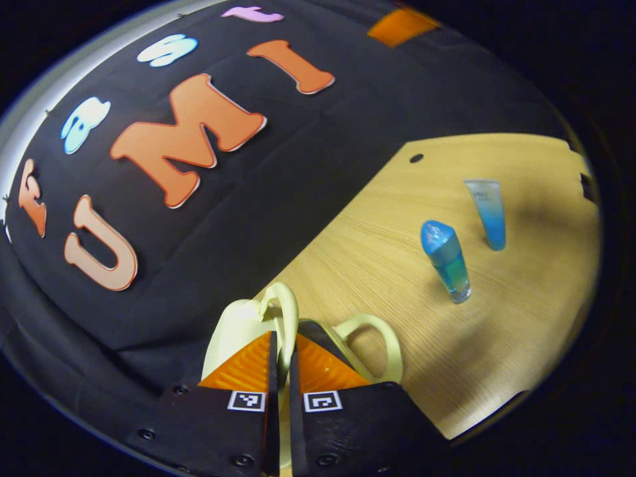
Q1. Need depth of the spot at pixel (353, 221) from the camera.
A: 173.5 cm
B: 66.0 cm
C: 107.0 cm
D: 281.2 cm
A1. B

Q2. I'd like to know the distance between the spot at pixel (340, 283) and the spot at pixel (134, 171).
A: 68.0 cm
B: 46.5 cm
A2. A

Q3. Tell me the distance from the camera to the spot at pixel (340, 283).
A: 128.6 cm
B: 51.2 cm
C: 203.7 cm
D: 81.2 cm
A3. B

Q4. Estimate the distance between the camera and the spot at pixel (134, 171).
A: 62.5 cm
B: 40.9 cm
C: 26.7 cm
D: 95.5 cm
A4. B

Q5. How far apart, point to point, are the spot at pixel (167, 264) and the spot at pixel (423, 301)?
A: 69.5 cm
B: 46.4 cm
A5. A

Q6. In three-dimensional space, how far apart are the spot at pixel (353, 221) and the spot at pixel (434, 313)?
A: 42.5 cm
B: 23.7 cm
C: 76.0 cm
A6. A

